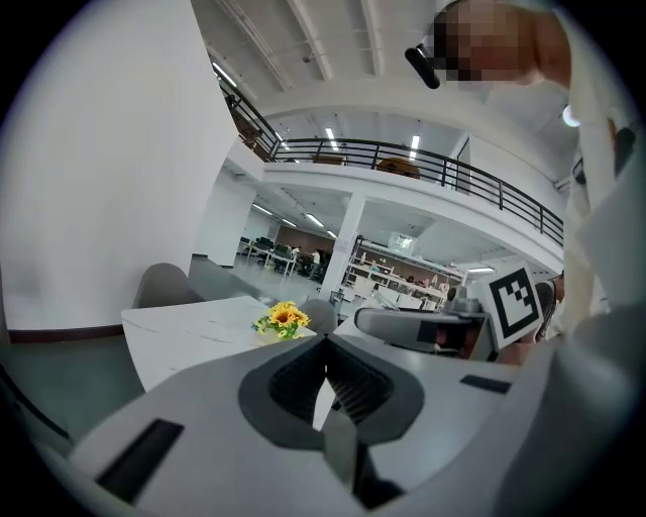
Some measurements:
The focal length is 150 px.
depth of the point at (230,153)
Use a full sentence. The distance between the lens and the point at (230,153) is 89.5 inches.
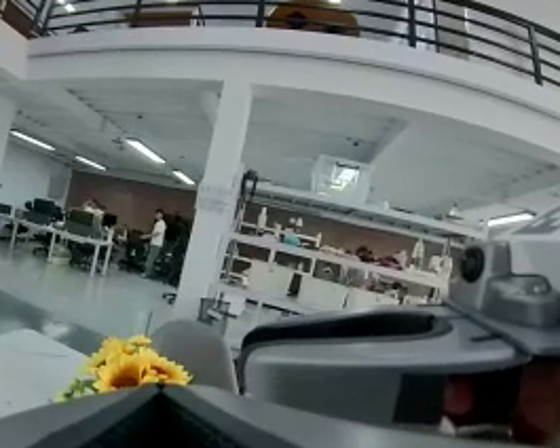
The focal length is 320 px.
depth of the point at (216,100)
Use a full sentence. The distance between the lens and the point at (216,100) is 114.1 inches.
